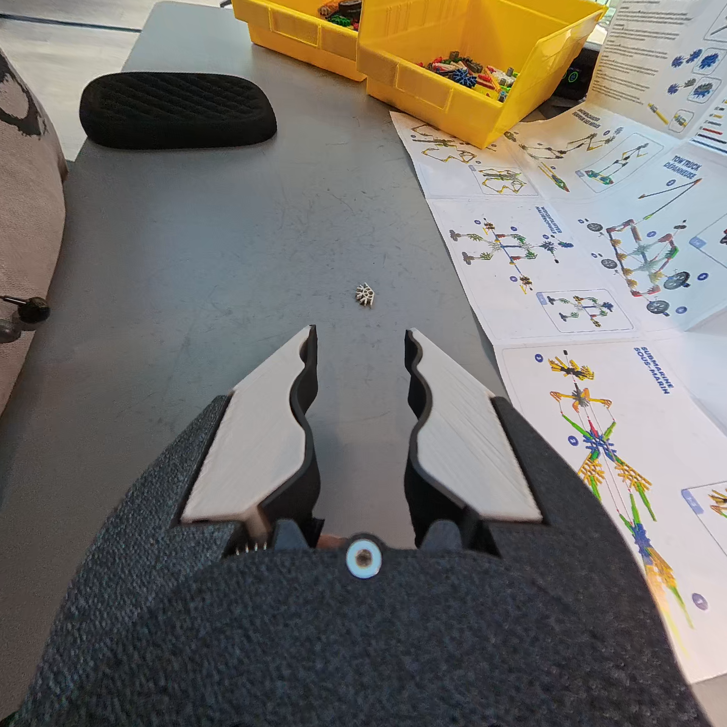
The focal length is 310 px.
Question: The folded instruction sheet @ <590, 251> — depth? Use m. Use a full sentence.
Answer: The folded instruction sheet @ <590, 251> is at a depth of 0.301 m.

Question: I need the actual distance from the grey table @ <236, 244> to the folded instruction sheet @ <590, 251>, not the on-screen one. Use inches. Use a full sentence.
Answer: The segment joining the grey table @ <236, 244> and the folded instruction sheet @ <590, 251> has a length of 13.1 in.

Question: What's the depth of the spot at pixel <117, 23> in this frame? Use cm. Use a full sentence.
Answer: Looking through the camera, the spot at pixel <117, 23> is about 207.2 cm away.

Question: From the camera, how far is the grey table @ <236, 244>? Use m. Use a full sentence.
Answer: The grey table @ <236, 244> appears at a camera distance of 0.248 m.

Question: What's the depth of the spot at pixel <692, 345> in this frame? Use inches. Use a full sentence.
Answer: The spot at pixel <692, 345> sits 9.6 in from the camera.

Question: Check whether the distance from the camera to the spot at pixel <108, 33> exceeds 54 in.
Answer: Yes.

